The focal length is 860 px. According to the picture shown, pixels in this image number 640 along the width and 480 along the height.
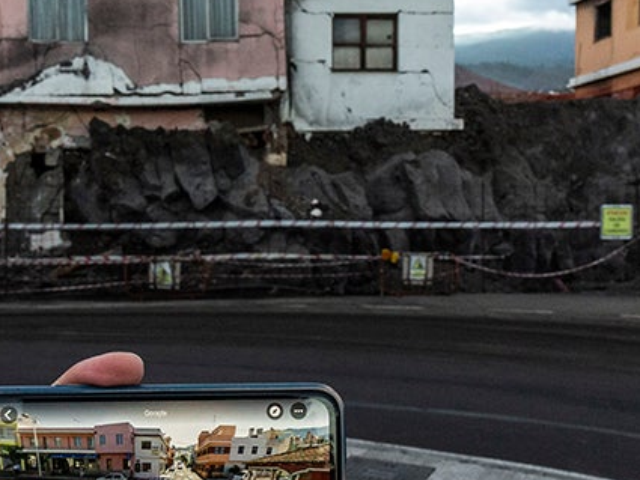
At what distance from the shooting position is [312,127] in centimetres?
2301

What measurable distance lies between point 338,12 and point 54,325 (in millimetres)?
13296

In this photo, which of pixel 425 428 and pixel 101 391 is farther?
pixel 425 428

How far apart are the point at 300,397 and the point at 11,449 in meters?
0.58

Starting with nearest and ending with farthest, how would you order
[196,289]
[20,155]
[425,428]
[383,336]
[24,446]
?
[24,446] < [425,428] < [383,336] < [196,289] < [20,155]

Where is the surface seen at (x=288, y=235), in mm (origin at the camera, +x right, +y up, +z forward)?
(-746, 98, 19692)

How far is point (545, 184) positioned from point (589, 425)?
1644 cm

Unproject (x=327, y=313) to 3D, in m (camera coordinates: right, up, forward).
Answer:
(0.12, -1.31, 15.22)

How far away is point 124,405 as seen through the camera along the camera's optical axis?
1715 millimetres

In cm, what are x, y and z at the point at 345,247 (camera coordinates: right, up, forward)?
(56, -18, 1974)

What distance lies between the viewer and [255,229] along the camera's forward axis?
19419 millimetres

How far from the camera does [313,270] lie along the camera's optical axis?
18.9 metres

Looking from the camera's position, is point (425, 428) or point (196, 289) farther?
point (196, 289)

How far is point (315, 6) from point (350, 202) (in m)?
5.92

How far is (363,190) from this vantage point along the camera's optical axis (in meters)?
21.2

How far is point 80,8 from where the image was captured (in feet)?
72.4

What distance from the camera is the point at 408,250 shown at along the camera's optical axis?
20.0m

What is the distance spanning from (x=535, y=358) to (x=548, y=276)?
9.21 metres

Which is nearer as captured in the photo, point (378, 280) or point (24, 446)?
point (24, 446)

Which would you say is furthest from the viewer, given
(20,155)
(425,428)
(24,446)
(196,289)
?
(20,155)

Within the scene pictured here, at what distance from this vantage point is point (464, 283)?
19635 millimetres

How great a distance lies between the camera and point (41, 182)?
21.4 metres

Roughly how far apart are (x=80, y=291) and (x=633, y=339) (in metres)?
11.3
